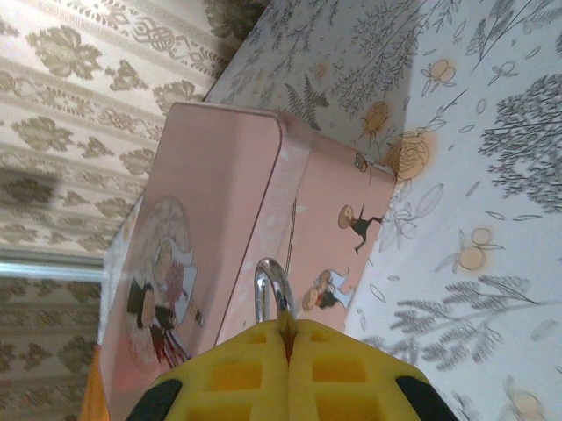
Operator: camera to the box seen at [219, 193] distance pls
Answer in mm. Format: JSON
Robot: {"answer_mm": 182}
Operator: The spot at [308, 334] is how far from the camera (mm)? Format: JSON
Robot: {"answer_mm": 82}
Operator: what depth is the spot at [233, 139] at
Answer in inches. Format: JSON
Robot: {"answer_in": 7}
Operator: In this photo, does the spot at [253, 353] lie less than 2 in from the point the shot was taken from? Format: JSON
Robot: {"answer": false}
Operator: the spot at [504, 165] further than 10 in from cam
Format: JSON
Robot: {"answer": false}
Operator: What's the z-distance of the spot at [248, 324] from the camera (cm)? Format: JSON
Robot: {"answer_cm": 16}
